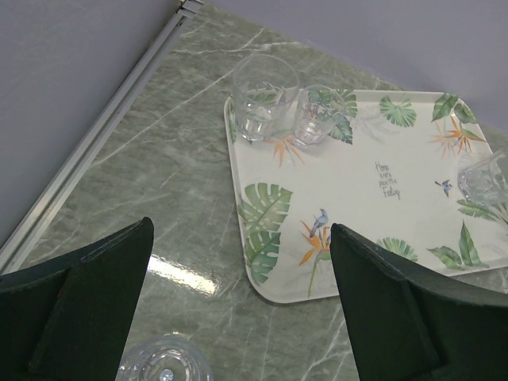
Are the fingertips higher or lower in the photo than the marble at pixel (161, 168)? In the photo, the fingertips appear lower than the marble at pixel (161, 168).
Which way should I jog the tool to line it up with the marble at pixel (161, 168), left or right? Left.
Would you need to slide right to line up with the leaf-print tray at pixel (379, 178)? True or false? true
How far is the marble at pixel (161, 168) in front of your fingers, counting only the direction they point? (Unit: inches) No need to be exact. 8 in forward.
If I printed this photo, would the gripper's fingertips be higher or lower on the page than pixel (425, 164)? In the photo, the gripper's fingertips appear lower than pixel (425, 164).
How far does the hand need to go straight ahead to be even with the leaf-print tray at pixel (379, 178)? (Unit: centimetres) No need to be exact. 23 cm along the approach axis.
